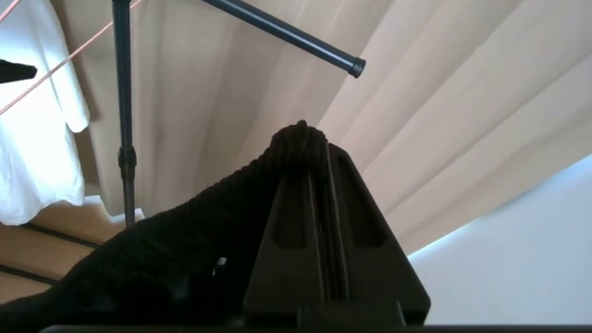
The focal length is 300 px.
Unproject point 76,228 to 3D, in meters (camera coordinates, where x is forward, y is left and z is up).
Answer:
(1.216, 0.872, -0.251)

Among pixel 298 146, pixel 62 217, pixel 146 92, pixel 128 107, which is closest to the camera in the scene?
pixel 298 146

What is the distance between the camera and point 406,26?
1.815 feet

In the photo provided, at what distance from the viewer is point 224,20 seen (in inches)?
25.10

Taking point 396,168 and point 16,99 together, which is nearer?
point 16,99

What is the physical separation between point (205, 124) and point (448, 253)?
909 mm

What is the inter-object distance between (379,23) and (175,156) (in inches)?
27.84

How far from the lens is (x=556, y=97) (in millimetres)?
618

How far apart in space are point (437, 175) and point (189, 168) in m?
0.774

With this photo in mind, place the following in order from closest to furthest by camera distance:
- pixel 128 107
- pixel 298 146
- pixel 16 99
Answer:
pixel 298 146, pixel 128 107, pixel 16 99

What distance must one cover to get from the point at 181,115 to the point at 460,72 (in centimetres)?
67.6

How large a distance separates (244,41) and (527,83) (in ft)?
1.928

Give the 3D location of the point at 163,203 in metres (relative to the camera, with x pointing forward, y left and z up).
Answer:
(1.168, 0.499, -0.147)

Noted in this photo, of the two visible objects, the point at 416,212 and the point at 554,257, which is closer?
the point at 554,257

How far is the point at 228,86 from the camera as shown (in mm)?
753

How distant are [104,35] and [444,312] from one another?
1234mm

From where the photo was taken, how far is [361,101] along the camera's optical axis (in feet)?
2.310

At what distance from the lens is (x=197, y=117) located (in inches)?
33.08

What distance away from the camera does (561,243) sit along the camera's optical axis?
736mm

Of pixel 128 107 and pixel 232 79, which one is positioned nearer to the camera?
pixel 128 107

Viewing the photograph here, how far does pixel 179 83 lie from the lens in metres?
0.735

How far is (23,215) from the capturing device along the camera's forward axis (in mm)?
873

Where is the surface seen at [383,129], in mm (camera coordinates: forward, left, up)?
(757, -225, 90)
